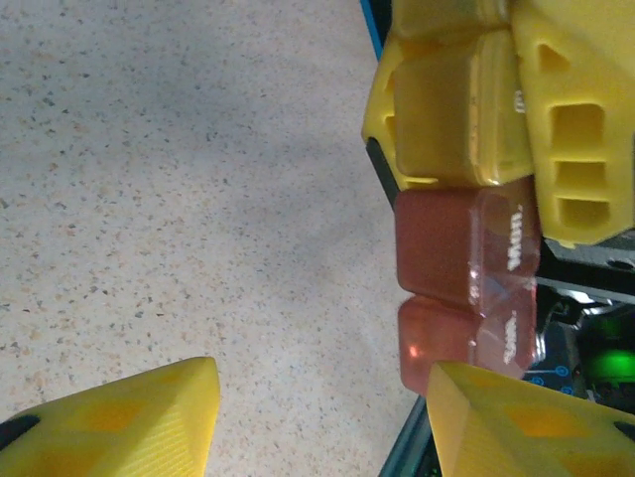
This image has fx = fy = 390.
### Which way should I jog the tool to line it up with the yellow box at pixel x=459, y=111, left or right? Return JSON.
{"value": "right"}

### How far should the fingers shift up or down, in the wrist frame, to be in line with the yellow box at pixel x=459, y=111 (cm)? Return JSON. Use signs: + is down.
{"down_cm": -6.1}

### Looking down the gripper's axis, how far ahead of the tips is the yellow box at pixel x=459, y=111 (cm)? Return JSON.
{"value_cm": 1.2}

